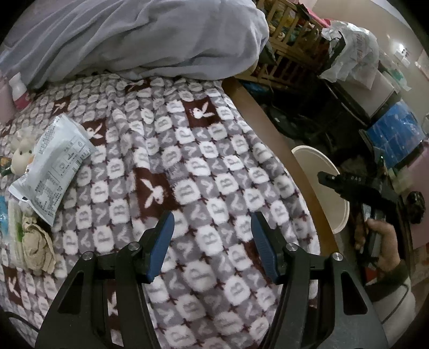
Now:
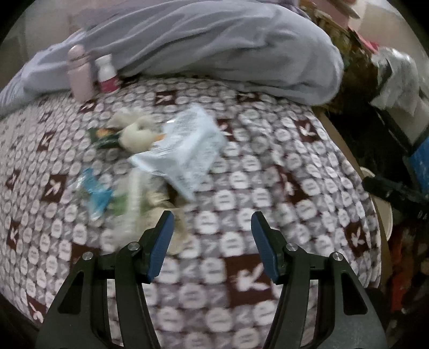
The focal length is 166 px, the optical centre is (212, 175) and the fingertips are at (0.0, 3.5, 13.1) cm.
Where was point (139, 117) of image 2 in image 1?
[21, 142]
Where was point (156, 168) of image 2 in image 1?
[23, 195]
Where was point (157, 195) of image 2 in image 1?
[27, 220]
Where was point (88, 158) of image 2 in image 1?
[3, 185]
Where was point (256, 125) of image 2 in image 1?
[131, 118]
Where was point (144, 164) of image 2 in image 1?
[16, 192]
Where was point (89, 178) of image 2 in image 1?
[2, 205]
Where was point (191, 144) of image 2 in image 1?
[41, 165]
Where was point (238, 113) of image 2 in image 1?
[112, 109]
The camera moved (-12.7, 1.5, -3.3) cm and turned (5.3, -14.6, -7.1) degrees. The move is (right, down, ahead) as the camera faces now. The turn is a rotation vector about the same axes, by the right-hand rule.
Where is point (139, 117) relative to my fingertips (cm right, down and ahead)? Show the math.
Same point in image 1: (21, 142)
Lens distortion: too large to triangulate
Depth by eye ≈ 20.7 cm
Right of the camera ≈ -10.3 cm
Down from the camera ≈ -8.1 cm
From the fingertips = (right, down, depth) - fingertips = (-10.3, -8.1, 20.7) - (0.0, 3.5, 13.1) = (-10.3, -11.6, 7.6) cm
Between the fingers? no
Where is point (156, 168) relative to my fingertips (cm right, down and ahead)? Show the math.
Same point in image 1: (23, 195)
Lens distortion: too large to triangulate
Depth by eye ≈ 17.4 cm
Right of the camera ≈ -6.1 cm
Down from the camera ≈ -0.7 cm
From the fingertips = (right, down, depth) - fingertips = (-6.1, -0.7, 17.4) - (0.0, 3.5, 13.1) = (-6.1, -4.2, 4.3) cm
Between the fingers? no
